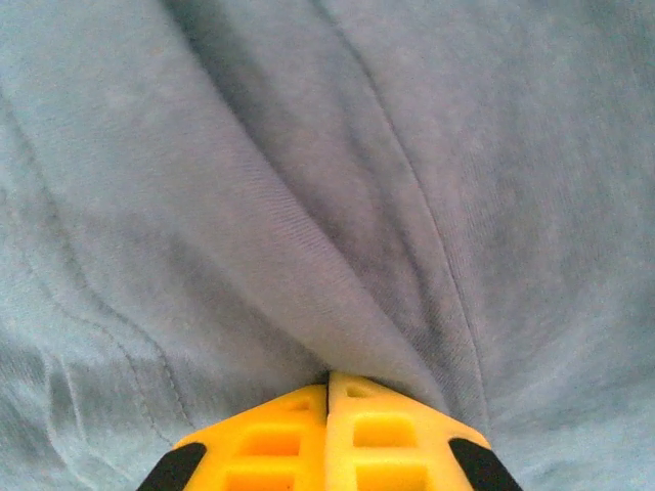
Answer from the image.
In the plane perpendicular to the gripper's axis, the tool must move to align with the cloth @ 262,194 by 1.3 centimetres left and 4.7 centimetres up.
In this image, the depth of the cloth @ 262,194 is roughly 7.9 centimetres.
